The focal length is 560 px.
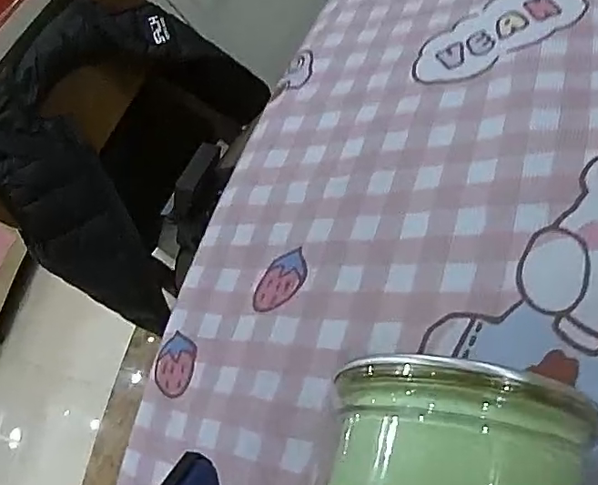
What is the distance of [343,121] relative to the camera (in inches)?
11.47

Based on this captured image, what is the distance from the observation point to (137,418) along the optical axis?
262 mm

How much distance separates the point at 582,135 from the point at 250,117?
91.1 cm

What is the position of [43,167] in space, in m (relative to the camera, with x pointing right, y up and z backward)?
(-0.378, 0.114, -0.761)

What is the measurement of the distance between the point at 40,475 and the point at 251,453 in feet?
6.149

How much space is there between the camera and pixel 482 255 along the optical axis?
194 millimetres

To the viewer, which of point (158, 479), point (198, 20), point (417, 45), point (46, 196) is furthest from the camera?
point (198, 20)

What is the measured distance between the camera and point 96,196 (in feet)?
2.636

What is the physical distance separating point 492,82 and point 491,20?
0.180ft

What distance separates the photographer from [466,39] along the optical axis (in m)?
0.273

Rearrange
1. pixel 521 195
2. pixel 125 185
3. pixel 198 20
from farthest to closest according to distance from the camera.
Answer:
pixel 198 20 → pixel 125 185 → pixel 521 195

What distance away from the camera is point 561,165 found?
193 mm

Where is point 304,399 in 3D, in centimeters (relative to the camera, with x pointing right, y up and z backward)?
(0.1, -5.9, -20.6)

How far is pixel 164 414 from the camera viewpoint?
0.828 ft

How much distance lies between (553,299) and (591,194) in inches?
1.72

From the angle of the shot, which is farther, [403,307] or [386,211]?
[386,211]

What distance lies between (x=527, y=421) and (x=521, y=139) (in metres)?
0.145

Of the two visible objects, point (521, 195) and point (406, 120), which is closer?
point (521, 195)

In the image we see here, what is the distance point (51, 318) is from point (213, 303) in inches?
85.17

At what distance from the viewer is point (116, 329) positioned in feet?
5.891

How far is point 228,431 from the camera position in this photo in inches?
8.70

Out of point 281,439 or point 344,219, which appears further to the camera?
point 344,219

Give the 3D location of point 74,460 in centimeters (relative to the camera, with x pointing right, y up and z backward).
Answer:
(-74.8, -65.2, -160.0)
